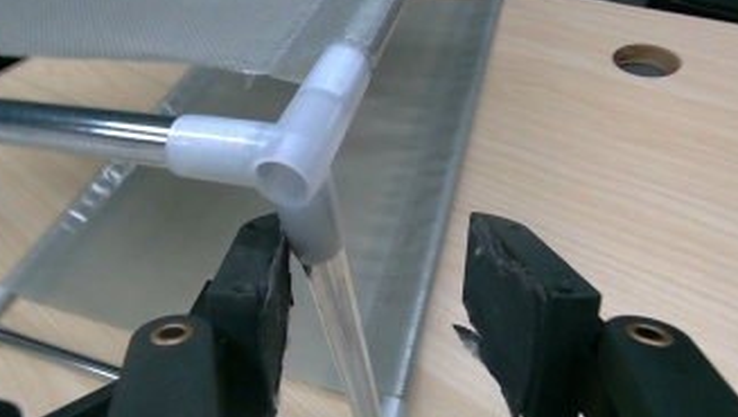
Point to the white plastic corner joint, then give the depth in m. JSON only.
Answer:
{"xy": [292, 163], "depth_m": 0.066}

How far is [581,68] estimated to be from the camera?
41.7 centimetres

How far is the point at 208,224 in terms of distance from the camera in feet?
1.09

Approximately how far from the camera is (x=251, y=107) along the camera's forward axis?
420 millimetres

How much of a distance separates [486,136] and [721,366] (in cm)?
19.8

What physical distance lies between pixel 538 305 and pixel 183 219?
12.10 inches

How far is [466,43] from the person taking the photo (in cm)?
45.7

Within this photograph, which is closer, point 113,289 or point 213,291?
point 213,291

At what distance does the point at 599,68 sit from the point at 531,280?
1.301ft

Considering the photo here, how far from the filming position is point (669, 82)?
0.40 metres

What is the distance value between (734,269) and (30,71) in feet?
2.07

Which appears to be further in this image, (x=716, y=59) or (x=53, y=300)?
(x=716, y=59)

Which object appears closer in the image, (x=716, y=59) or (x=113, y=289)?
(x=113, y=289)

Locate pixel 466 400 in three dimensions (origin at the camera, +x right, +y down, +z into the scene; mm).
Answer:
(47, 94, 242)

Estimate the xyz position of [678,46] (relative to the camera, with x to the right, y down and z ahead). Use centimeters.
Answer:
(25.7, -13.6, 42.8)

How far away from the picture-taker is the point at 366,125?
0.39m

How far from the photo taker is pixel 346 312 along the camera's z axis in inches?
4.38

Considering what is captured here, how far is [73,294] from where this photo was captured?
30.2 cm
